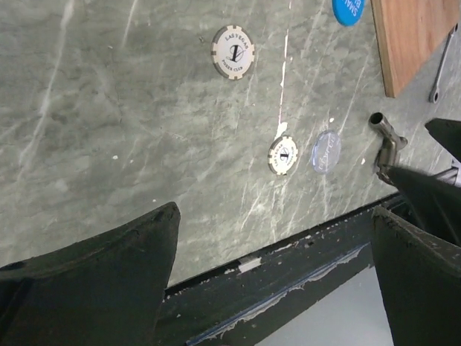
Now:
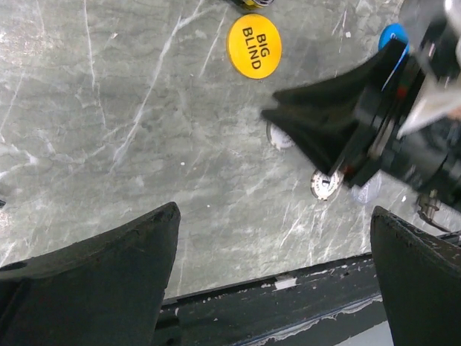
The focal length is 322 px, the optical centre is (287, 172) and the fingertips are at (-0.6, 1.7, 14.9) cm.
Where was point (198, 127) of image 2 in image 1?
[128, 112]
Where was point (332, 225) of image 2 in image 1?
[294, 199]
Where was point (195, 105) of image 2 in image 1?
[121, 85]
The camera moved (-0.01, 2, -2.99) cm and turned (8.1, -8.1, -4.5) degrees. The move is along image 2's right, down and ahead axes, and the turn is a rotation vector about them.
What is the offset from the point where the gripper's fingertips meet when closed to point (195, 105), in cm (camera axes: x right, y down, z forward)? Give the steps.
Same point in image 1: (121, 85)
Lens distortion: small
With the camera's turn undone = (121, 85) rotated by (-8.1, 8.1, 4.5) degrees = (184, 126)
Disparity in y = 126 − 105 = 21 px
Pixels from centre = 126 − 172 = -46 px
Depth = (focal length × move down − pixels from centre × move ahead) ÷ disparity = (322 × 2 − (-46) × (-2.99)) ÷ 21 = (644 − 137.54) ÷ 21 = 506.46 ÷ 21 = 24.1 cm
Right of the camera = (x − centre x) × depth ÷ focal length = (195 − 287) × 24.1 ÷ 322 = -6.9 cm
Down from the camera = (y − centre y) × depth ÷ focal length = (105 − 172) × 24.1 ÷ 322 = -5.0 cm
Offset = (right, down, depth) − fingertips = (-6.9, -5.0, 24.1) − (-0.6, 1.7, 14.9) = (-6.3, -6.7, 9.2) cm
Between the fingers? no
